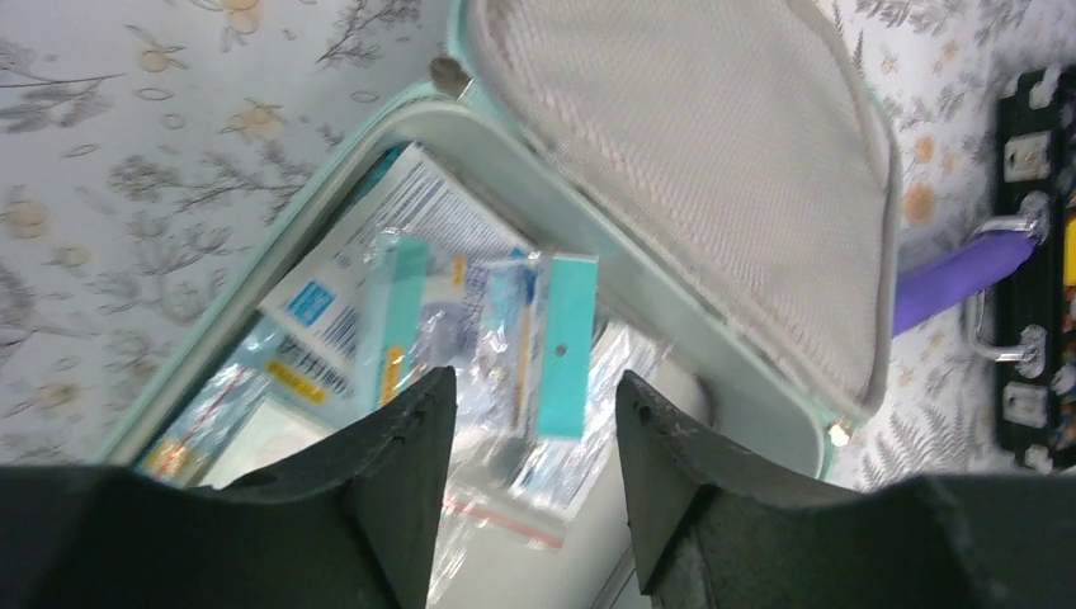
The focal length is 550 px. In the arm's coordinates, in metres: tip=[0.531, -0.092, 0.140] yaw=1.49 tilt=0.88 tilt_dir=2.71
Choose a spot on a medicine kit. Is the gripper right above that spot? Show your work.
Medicine kit: at (610, 149)
Where the gripper would land: (464, 345)
Error right in the image ≈ 0.038 m
Error up in the image ≈ 0.071 m
Image right, in the arm's axes = (cos(yaw), sin(yaw)) = (cos(1.49), sin(1.49)) = (0.081, 0.997)
Image up, in the arm's axes = (-sin(yaw), cos(yaw)) = (-0.997, 0.081)
Move = error right × image right + error up × image up = 0.038 × (0.081, 0.997) + 0.071 × (-0.997, 0.081) = (-0.068, 0.044) m
New position = tip + move = (0.531, -0.092) + (-0.068, 0.044) = (0.463, -0.048) m
Length of the move = √((-0.068)² + 0.044²) = 0.081 m
Lined up (within 0.02 m)? 0.081 ≥ 0.02, so no
